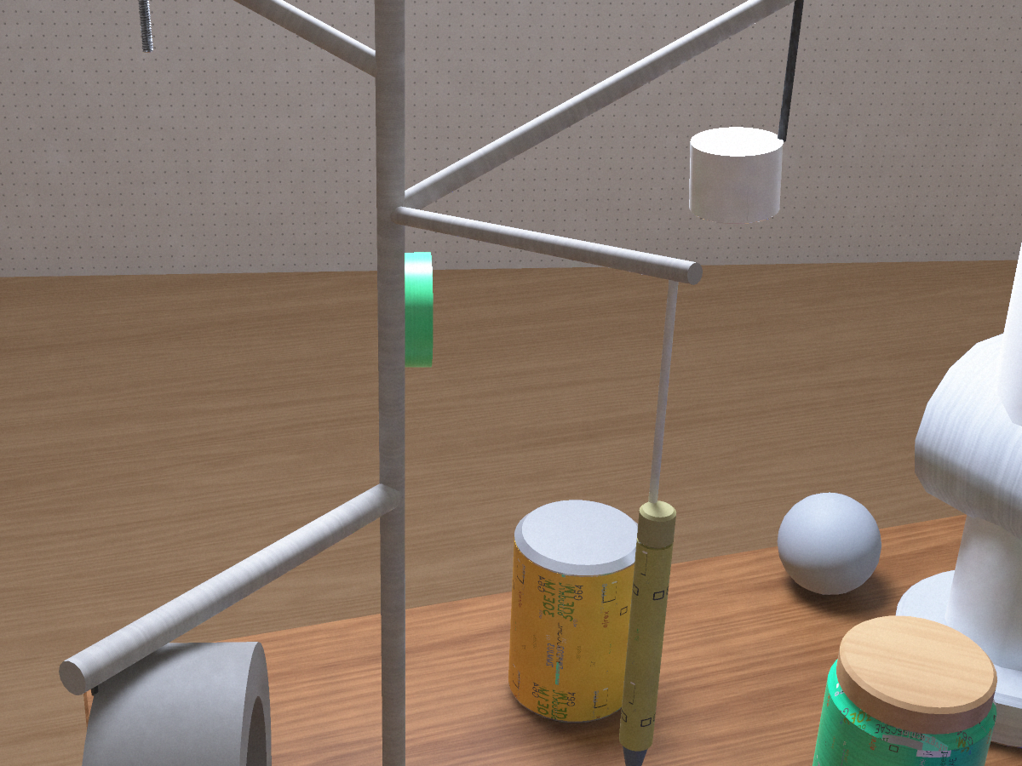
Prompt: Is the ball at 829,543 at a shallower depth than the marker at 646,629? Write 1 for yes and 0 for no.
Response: 0

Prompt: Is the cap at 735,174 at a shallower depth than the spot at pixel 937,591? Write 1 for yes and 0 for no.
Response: 1

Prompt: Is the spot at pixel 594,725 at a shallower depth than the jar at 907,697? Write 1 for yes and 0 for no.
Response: 0

